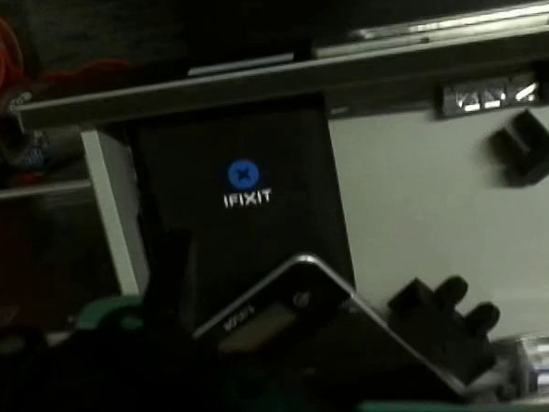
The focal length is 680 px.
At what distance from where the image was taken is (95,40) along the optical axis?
4.240 ft

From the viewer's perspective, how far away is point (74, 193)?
120.0 cm

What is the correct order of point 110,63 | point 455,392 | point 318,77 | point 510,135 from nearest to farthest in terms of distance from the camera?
point 318,77 < point 510,135 < point 455,392 < point 110,63

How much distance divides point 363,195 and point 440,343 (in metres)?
0.122

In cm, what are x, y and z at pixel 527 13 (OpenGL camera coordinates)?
(14.7, 11.3, -39.6)

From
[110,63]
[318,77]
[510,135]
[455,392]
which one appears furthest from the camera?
[110,63]

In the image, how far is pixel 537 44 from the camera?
38.4 centimetres

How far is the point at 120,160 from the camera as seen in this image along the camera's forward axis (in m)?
0.471

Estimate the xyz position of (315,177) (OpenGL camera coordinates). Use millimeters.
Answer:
(28, 20, -472)

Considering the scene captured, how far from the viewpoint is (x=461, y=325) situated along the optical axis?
1.656 ft

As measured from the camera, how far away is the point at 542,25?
38.2 cm

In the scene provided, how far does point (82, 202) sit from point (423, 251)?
77.9 cm

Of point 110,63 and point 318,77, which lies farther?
point 110,63

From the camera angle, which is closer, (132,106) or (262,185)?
(132,106)

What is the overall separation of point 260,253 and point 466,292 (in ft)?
0.520

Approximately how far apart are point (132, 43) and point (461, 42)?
1003mm

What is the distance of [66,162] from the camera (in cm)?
132.0

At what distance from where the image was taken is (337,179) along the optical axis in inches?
18.89

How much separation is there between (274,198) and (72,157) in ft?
3.051

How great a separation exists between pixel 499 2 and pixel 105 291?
33.56 inches

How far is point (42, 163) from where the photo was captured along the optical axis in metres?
1.306

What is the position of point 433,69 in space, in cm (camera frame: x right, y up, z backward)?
(9.2, 8.0, -39.6)
